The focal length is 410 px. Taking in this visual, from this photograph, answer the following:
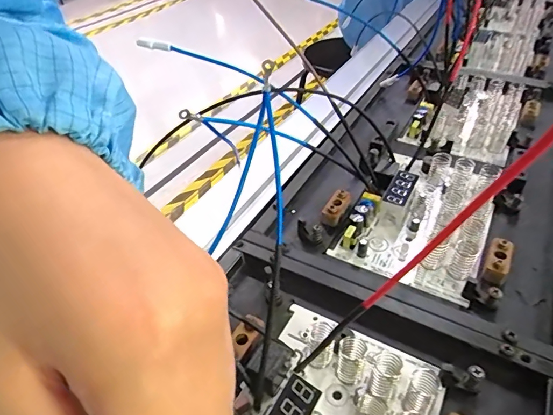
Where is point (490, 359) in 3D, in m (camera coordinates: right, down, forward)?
(0.110, 0.078, 0.212)

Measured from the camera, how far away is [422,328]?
0.743ft

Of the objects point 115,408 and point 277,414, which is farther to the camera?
point 277,414

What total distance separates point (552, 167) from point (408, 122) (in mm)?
132

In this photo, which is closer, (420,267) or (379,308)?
(379,308)

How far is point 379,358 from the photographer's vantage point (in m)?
0.221

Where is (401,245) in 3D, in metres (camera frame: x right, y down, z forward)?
(0.084, 0.026, 0.279)

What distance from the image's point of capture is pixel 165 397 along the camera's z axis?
88 millimetres

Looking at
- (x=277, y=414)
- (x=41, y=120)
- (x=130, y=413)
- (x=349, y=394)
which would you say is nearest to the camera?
(x=130, y=413)

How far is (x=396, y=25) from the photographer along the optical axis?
21.19 inches

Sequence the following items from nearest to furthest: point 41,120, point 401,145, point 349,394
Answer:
point 41,120 < point 349,394 < point 401,145

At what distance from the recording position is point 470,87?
18.19 inches

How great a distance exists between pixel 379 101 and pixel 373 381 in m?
0.315

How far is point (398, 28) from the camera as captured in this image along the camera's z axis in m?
0.532

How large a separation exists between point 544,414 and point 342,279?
0.116 metres

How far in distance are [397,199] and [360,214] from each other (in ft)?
0.093

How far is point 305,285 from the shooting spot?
25.3 cm

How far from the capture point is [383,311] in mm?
235

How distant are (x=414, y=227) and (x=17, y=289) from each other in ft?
0.828

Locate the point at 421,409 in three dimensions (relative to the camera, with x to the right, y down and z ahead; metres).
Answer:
(0.070, 0.098, 0.201)

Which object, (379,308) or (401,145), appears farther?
(401,145)

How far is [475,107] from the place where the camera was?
1.392 ft

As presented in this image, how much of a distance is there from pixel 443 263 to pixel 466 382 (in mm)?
86
